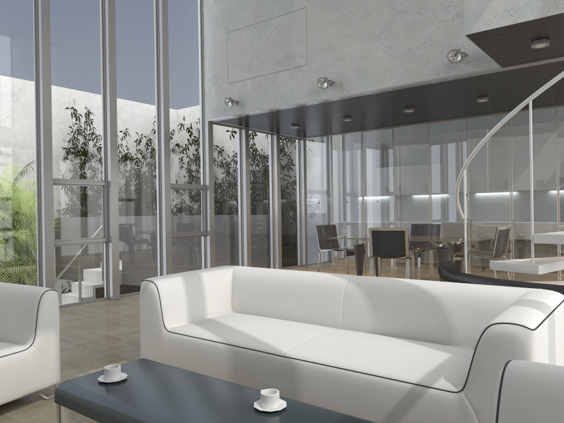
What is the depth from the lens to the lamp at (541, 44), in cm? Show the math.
Edge pixels: (530, 44), (550, 42)
Physical size across the line of sight ≈ 18.0 cm
Size in the image = √((550 - 530)² + (44 - 42)²) = 20 px
Focal length ≈ 490 px
Depth = focal length × physical size / size in the image = 490 × 18.0 / 20 = 441.0 cm
